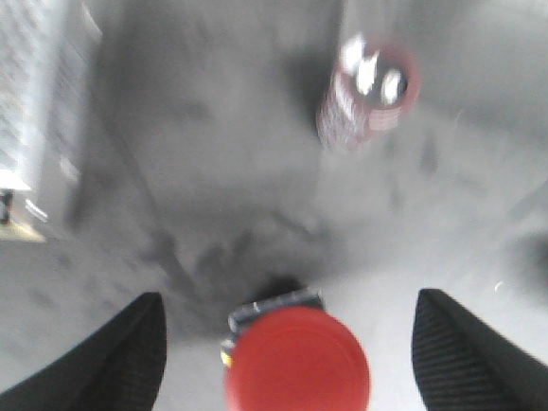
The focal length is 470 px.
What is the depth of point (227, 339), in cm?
20.3
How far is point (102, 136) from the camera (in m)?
0.210
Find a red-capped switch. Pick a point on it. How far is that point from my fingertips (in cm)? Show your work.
Where the fingertips would meet: at (293, 322), depth ≈ 12.0 cm
Red-capped switch: at (295, 387), depth ≈ 12.9 cm
Forward = object depth - fingertip depth = 12.9 - 12.0 = 0.9 cm
Right of the fingertips ≈ 0.1 cm
Down from the fingertips ≈ 2.0 cm
Distance = √(forward² + right² + down²) = √(0.9² + 0.1² + 2.0²) = 2.2 cm
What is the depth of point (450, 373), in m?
0.100
